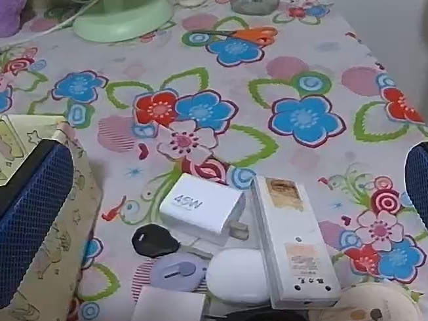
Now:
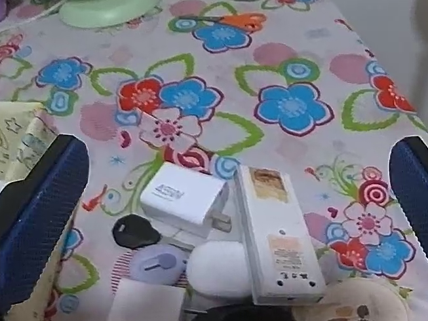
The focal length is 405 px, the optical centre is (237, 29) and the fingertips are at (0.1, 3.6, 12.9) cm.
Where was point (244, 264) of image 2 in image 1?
[262, 271]
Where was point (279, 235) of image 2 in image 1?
[295, 243]
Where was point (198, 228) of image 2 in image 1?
[216, 236]
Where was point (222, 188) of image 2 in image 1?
[239, 198]
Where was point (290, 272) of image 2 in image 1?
[306, 278]
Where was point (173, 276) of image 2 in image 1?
[193, 283]
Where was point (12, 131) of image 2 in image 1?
[33, 143]
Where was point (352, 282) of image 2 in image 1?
[365, 286]
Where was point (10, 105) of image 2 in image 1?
[28, 117]
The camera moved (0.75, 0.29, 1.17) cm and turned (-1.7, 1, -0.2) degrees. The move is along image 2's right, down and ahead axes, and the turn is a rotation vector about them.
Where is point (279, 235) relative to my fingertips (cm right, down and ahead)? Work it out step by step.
Match in image 1: (295, 243)
Lens distortion: too large to triangulate
Depth ≈ 24.7 cm
Right of the camera ≈ 2.8 cm
Down from the camera ≈ 14.0 cm
Offset = (right, down, depth) − fingertips = (2.8, 14.0, 24.7) − (0.1, 3.6, 12.9) = (2.7, 10.4, 11.8) cm
Between the fingers? no
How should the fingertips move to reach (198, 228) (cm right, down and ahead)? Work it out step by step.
Match in image 1: (216, 236)
Lens distortion: too large to triangulate
Depth ≈ 27.5 cm
Right of the camera ≈ -3.0 cm
Down from the camera ≈ 14.9 cm
Offset = (right, down, depth) − fingertips = (-3.0, 14.9, 27.5) − (0.1, 3.6, 12.9) = (-3.1, 11.3, 14.6) cm
Between the fingers? no
